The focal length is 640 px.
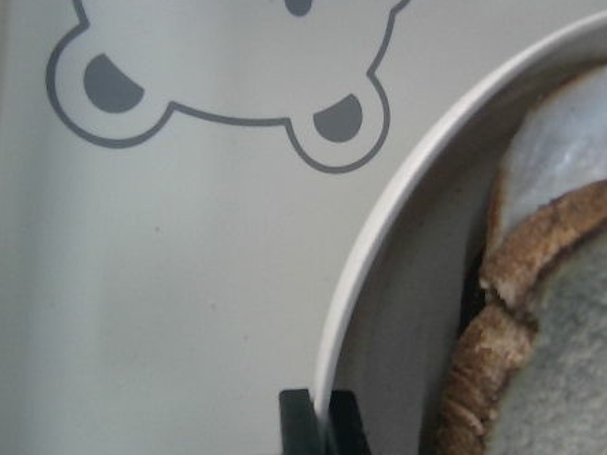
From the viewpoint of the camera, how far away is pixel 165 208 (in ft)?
0.62

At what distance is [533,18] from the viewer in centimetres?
22.6

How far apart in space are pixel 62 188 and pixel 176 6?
6.3 centimetres

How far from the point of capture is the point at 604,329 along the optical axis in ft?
0.53

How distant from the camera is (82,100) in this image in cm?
17.8

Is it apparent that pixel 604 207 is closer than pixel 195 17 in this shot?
Yes

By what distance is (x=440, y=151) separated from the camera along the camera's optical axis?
0.17m

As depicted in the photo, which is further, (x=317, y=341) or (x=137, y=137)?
(x=317, y=341)

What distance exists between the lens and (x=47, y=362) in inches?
7.12

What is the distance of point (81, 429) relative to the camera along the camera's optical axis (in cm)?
18.6

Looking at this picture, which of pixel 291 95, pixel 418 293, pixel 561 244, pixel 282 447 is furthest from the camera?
pixel 291 95

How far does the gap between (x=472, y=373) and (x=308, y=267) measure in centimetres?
6.6

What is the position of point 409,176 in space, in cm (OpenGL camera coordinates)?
(2.9, 1.4, -17.4)

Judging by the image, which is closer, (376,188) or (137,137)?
(137,137)

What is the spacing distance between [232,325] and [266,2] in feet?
0.33

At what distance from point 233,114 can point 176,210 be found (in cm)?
3.4

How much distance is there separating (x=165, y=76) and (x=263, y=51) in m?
0.03

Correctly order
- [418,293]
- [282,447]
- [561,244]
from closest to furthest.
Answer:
[282,447] < [561,244] < [418,293]

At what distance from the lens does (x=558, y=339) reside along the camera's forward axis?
15.8cm

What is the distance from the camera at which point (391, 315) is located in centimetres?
17.6

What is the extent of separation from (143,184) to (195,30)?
49 millimetres

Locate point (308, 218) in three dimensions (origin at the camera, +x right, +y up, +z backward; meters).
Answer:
(0.002, 0.003, -0.205)

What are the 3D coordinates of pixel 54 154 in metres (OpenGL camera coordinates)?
(-0.071, 0.021, -0.176)
